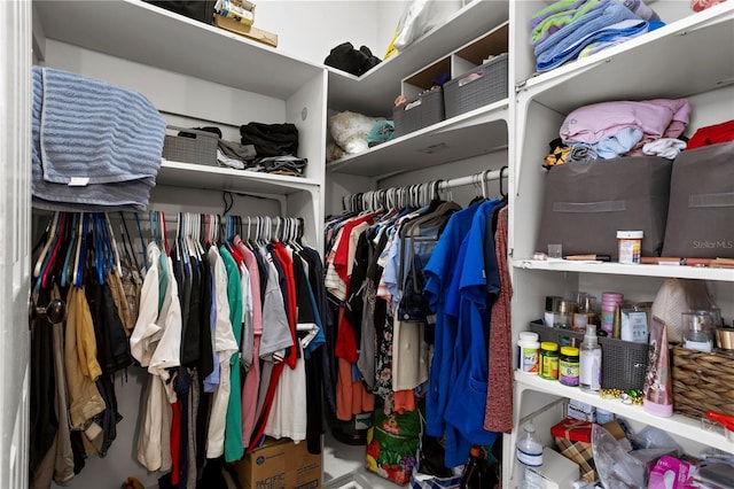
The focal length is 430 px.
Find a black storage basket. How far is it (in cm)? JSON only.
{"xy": [611, 356], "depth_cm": 104.1}
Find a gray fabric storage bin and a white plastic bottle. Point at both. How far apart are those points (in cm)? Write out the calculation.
Gray fabric storage bin: pixel (606, 204), depth ≈ 104.8 cm
White plastic bottle: pixel (590, 362), depth ≈ 104.6 cm
Gap in the image plane ≈ 38.7 cm
Depth gap = 104.8 - 104.6 = 0.2 cm
Total distance = √(gap in the image plane² + depth gap²) = √(38.7² + 0.2²) = 38.7 cm
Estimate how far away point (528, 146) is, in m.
1.196
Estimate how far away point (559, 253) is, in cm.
112.8
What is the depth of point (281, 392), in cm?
151.1
